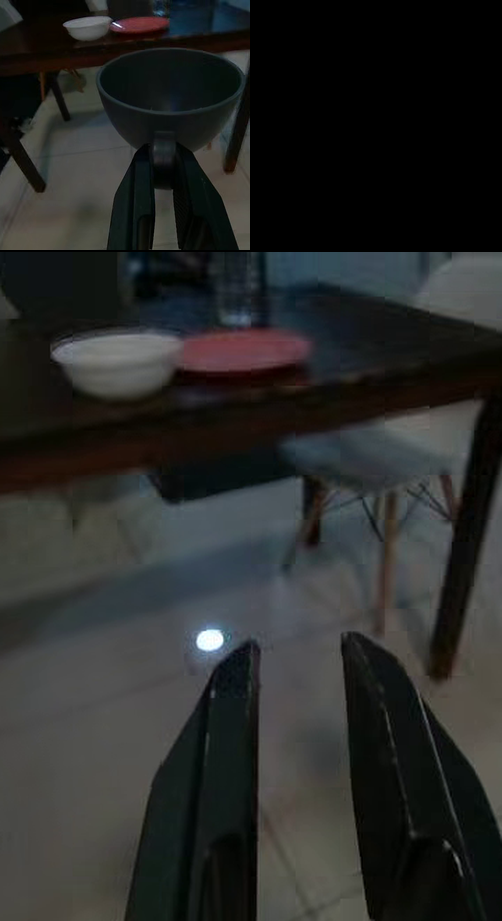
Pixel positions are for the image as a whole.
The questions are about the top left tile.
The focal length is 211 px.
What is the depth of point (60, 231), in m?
0.830
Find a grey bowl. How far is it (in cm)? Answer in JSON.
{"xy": [169, 96], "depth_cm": 17.2}
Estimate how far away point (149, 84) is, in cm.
16.9
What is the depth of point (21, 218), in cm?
90.2
